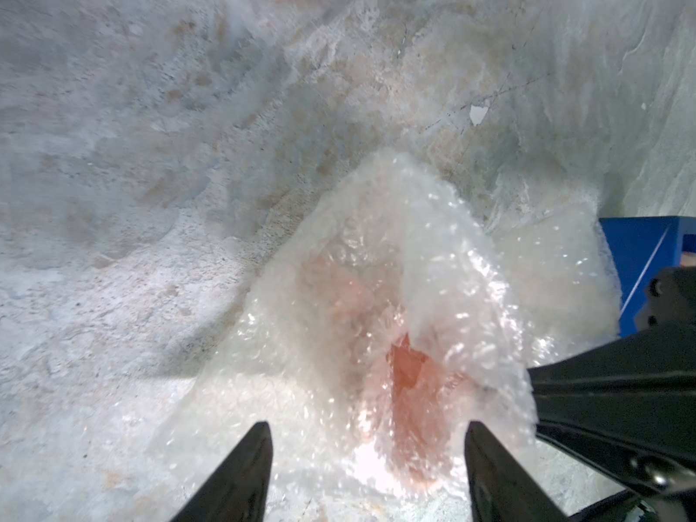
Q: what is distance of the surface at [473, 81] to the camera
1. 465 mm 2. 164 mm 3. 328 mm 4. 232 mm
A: 4
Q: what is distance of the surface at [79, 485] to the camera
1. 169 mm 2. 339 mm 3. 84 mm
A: 1
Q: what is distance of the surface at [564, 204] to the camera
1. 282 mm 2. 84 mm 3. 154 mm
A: 1
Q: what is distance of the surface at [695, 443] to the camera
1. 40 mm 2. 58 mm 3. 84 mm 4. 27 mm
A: 3
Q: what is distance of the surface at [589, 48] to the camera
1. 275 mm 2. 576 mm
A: 1
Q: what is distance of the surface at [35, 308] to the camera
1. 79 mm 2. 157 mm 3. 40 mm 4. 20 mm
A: 2
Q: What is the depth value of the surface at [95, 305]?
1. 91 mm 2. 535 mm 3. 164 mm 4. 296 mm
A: 3
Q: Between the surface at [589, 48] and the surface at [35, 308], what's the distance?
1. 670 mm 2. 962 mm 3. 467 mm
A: 3
